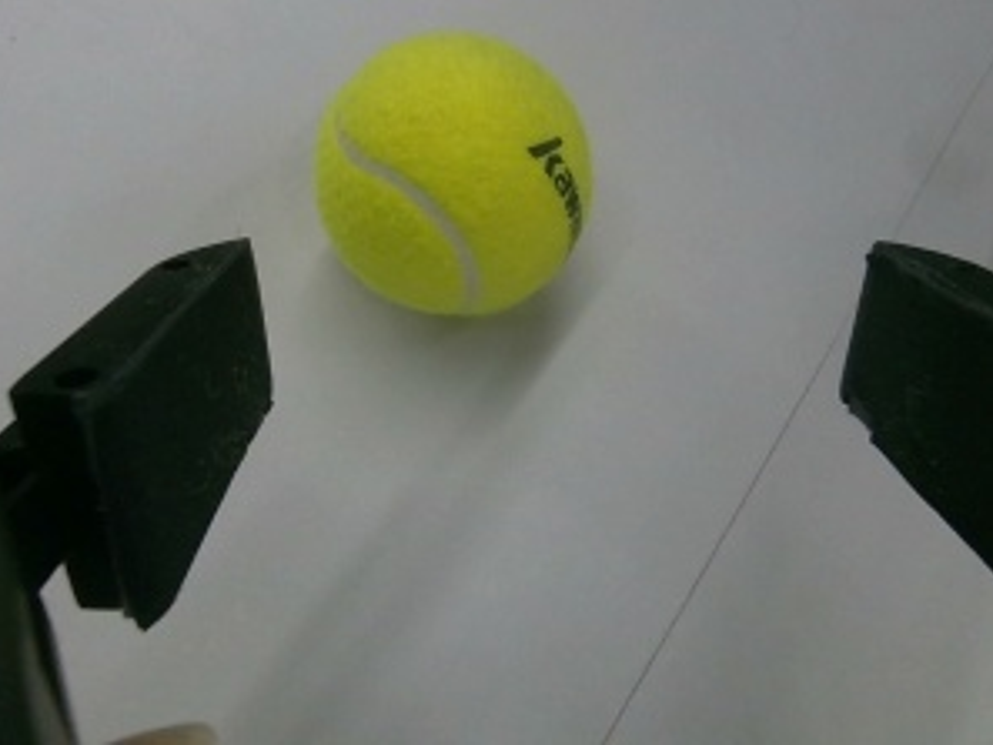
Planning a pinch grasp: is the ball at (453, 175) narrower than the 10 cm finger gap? Yes
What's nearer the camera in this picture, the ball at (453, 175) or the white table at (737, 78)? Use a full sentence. Of the ball at (453, 175) and the white table at (737, 78), the one in front from the camera's view is the ball.
